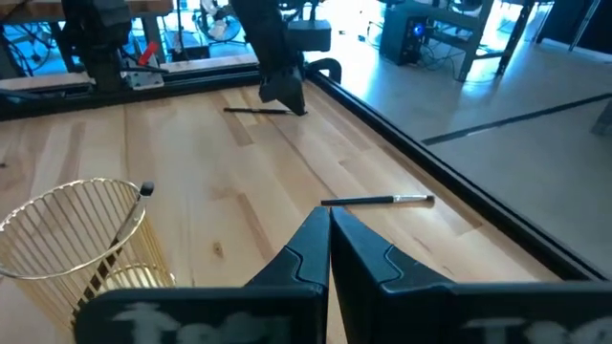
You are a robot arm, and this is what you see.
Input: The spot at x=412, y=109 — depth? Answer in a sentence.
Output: The range from the camera to the spot at x=412, y=109 is 242.3 cm.
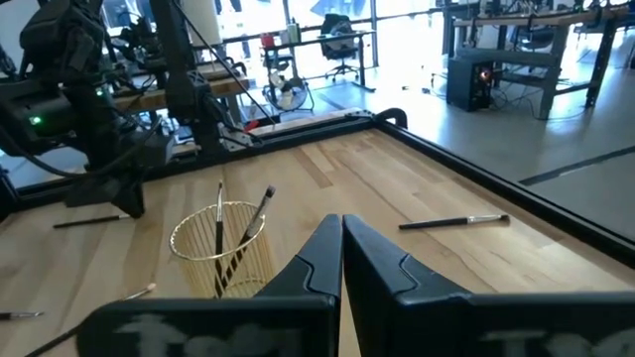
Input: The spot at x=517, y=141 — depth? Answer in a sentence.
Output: The range from the camera to the spot at x=517, y=141 is 248.9 cm.
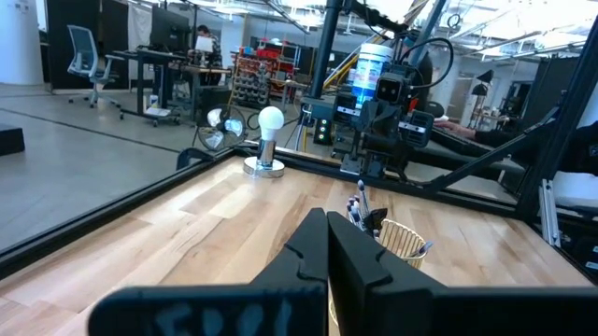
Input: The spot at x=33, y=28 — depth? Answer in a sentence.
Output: The range from the camera to the spot at x=33, y=28 is 333.2 cm.
